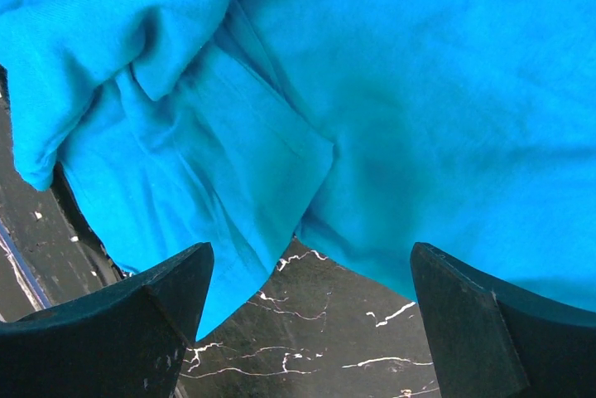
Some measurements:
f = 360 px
Prompt: Determine if the end effector, advanced 70 millimeters along its pointing direction, would still be short of the garment at (375,126). Reply YES or NO.
Response: NO

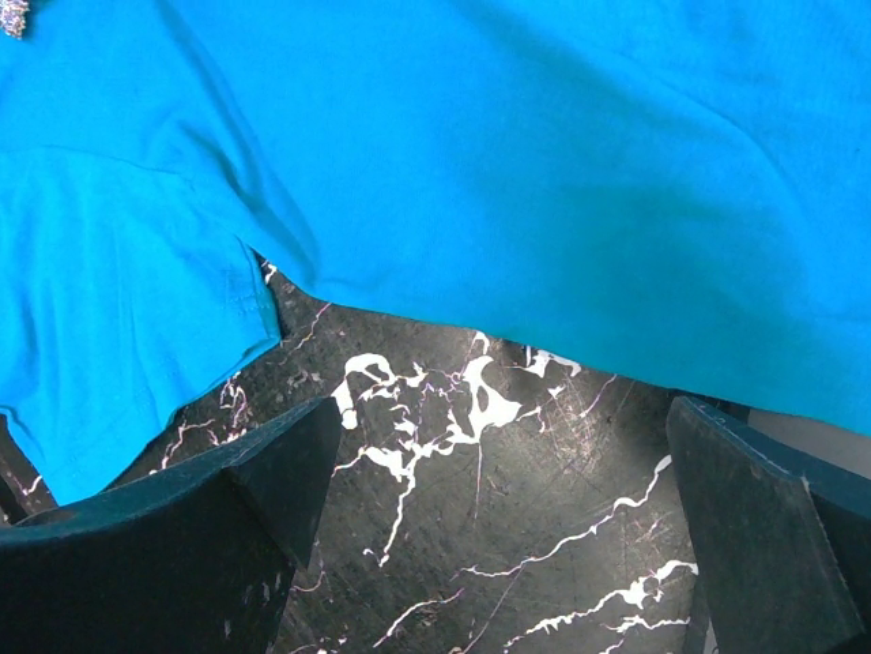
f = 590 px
Prompt: Determine if the end effector, advanced 30 millimeters along its pointing direction, would still be short of the garment at (743,200). Reply YES or NO.
Response: YES

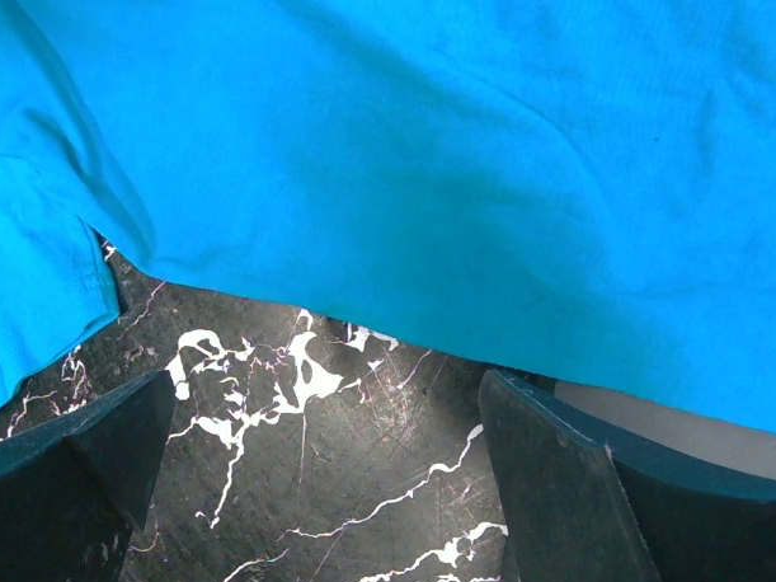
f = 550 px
Prompt: Determine if the end effector, advanced 130 millimeters along its pointing direction, would still be short of the garment at (546,184). Reply YES or NO.
Response: NO

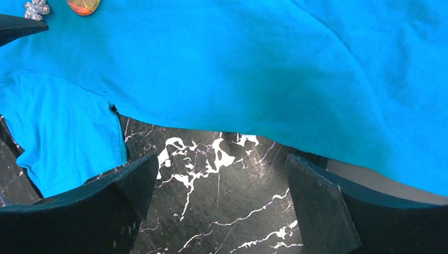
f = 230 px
Prompt: Determine if the end effector, advanced 47 millimeters along its pointing direction, would still be short of the cloth at (315,74). Reply YES or NO.
Response: YES

